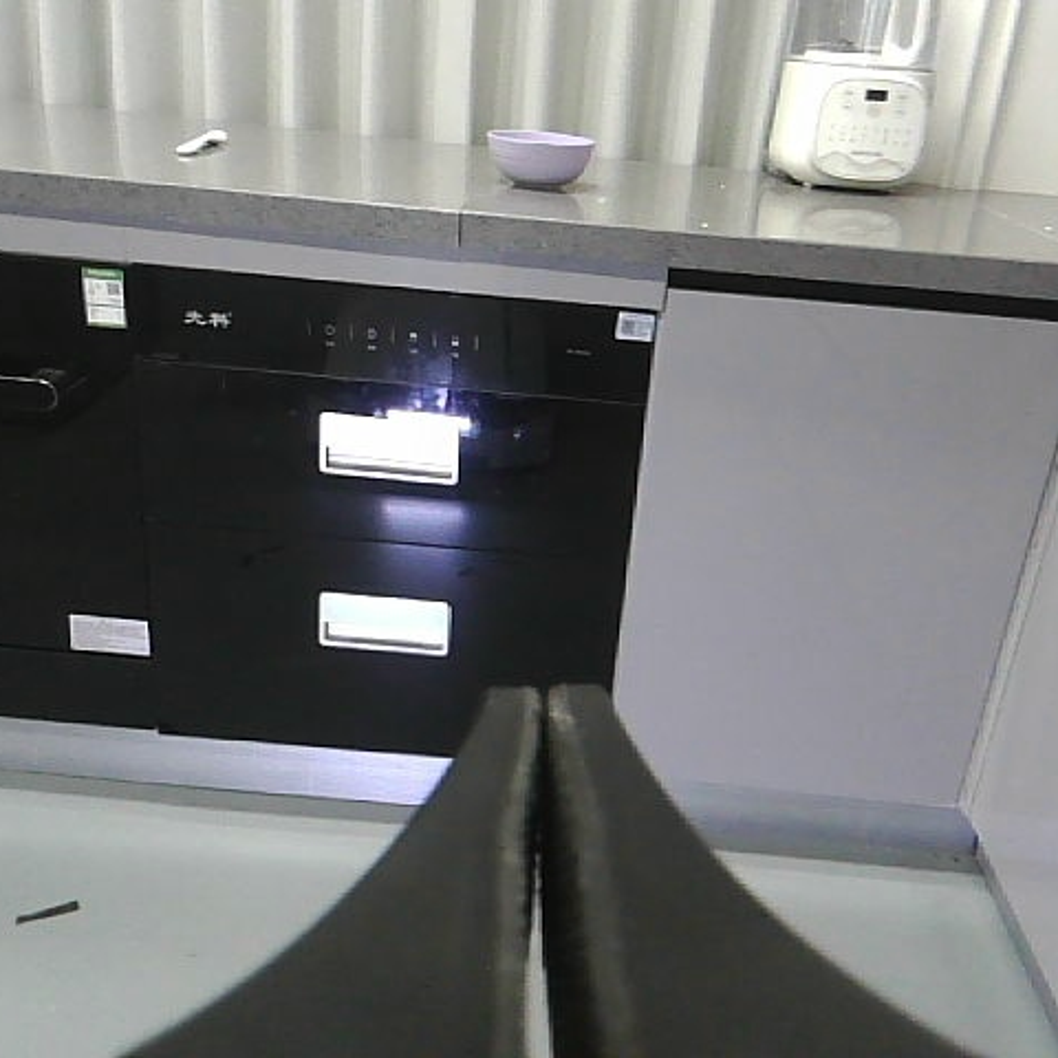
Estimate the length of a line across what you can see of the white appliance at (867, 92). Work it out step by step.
True size ~ 21.0 cm
Endpoints: (780, 81), (929, 100)
Size in pixels = sqrt((929 - 780)**2 + (100 - 81)**2) = 150 px
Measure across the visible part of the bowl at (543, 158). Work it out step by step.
True size ~ 11.2 cm
Endpoints: (494, 158), (587, 158)
Size in pixels = 587 - 494 = 93 px
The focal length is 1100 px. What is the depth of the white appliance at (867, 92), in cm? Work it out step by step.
Distance from the camera = focal length * true size / size in pixels = 1100 * 21.0 / 150 = 154.0 cm
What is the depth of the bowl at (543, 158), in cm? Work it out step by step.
Distance from the camera = focal length * true size / size in pixels = 1100 * 11.2 / 93 = 132.5 cm
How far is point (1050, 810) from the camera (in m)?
1.207
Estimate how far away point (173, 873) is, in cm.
138.0
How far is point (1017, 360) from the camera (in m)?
1.203
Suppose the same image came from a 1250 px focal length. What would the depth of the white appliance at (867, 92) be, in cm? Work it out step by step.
Distance from the camera = focal length * true size / size in pixels = 1250 * 21.0 / 150 = 175.0 cm
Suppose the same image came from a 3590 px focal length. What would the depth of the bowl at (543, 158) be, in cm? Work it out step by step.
Distance from the camera = focal length * true size / size in pixels = 3590 * 11.2 / 93 = 432.3 cm
